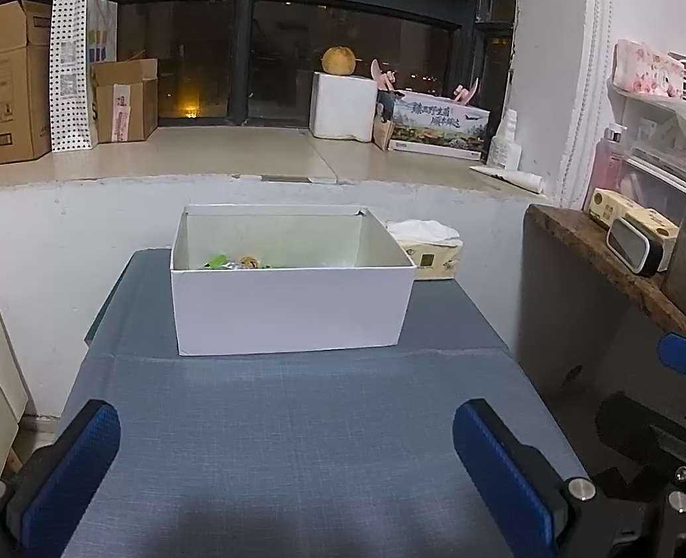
Prompt: Along the viewing direction, how far away is the white open box @ (291, 307)? (in metres)
Response: 0.462 m or so.

Prompt: the cluttered wooden shelf @ (583, 240) further than 0.3 m from cam
Response: yes

Prompt: Compute the depth of the surface at (617, 229) in camera coordinates. (in metres)
Response: The surface at (617, 229) sits about 0.681 m away.

Prompt: what depth is the blue-grey table @ (297, 455) at
(in metres)
Response: It's roughly 0.367 m from the lens.

Prompt: Distance of the surface at (455, 134) from the lens? (in metres)
Response: Estimated at 1.072 m.

Prompt: Checking: how far is the surface at (261, 108) from my camera right now? (in metres)
Response: Close to 1.164 m.

Prompt: which is nearer, the surface at (254, 406) or the surface at (338, 114)
Response: The surface at (254, 406) is nearer the lens.

Prompt: Please estimate how far the cluttered wooden shelf @ (583, 240) lies from the blue-grey table @ (297, 455). (in metres)
Response: About 0.680 m, straight-line.

